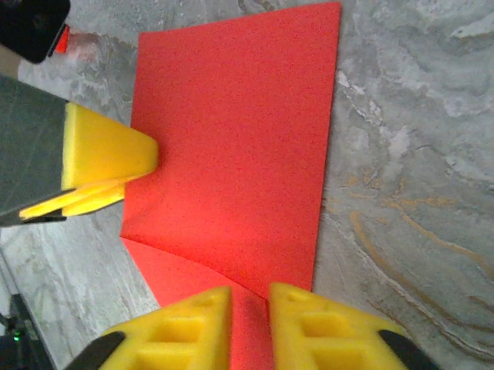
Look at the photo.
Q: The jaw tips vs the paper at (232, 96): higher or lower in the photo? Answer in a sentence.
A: In the photo, the jaw tips appear lower than the paper at (232, 96).
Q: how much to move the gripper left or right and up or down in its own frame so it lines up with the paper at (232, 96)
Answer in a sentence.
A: The gripper should go 0.008 m to the left and 0.050 m up.
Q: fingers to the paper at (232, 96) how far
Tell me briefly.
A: About 0.088 m straight-line.
